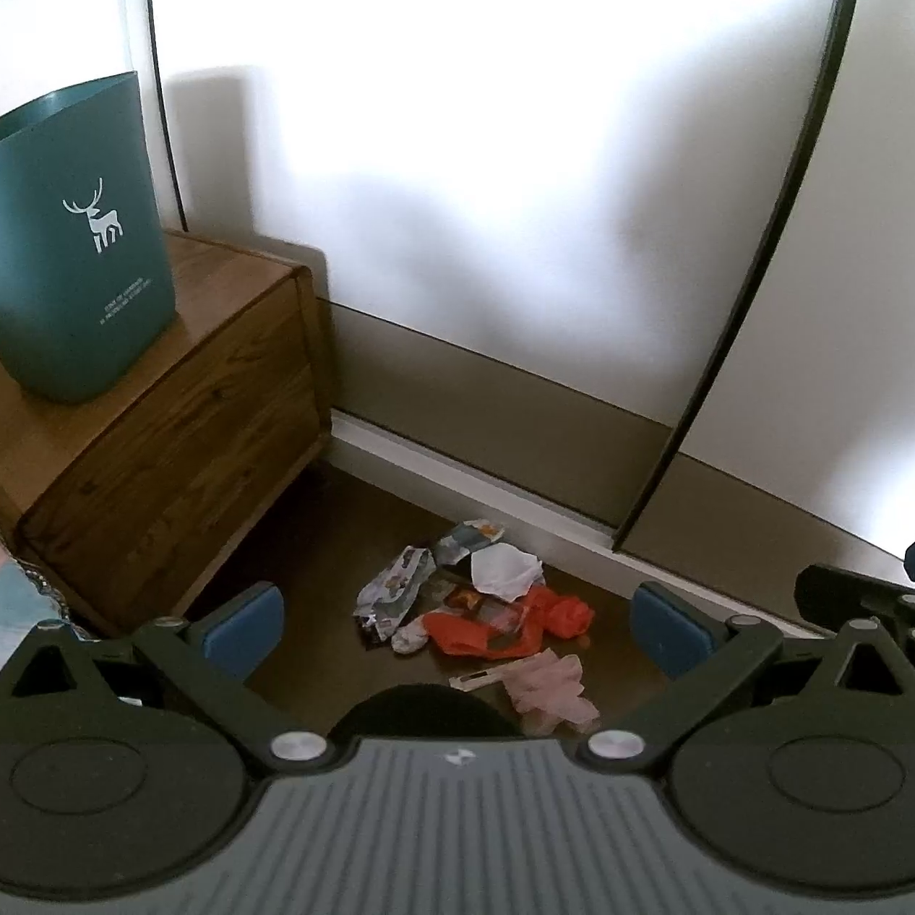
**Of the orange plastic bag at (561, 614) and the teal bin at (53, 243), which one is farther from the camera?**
The orange plastic bag

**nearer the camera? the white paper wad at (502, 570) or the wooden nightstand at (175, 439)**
The wooden nightstand

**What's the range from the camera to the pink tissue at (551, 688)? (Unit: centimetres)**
89.0 cm

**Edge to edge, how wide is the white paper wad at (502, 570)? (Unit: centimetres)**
13.7 cm

